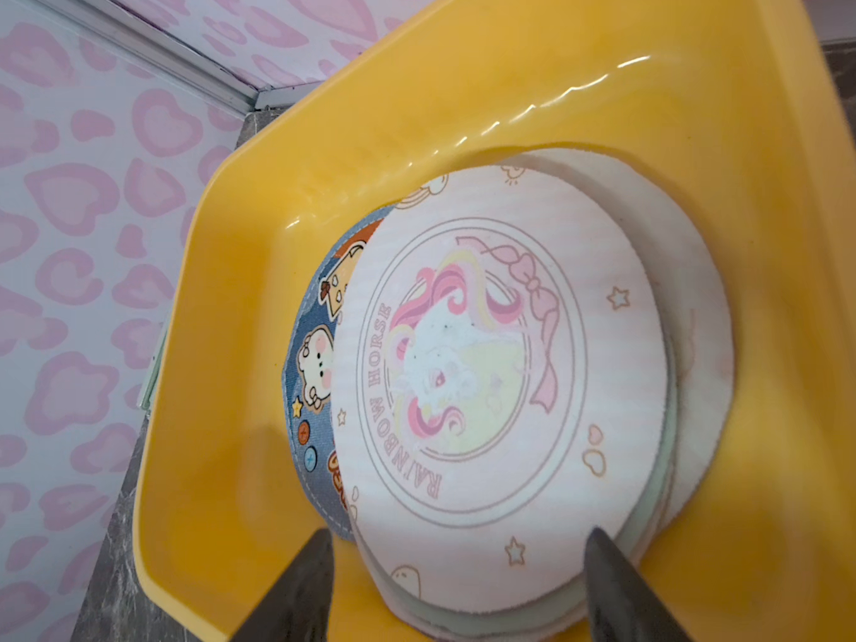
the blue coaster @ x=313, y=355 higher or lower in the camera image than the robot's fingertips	Higher
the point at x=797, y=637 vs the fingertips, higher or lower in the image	Lower
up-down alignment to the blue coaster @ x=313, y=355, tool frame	8.8 cm down
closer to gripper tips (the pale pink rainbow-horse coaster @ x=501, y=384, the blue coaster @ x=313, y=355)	The pale pink rainbow-horse coaster
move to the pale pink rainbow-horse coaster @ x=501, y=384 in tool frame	1.9 cm to the right, 3.3 cm down and 7.5 cm forward
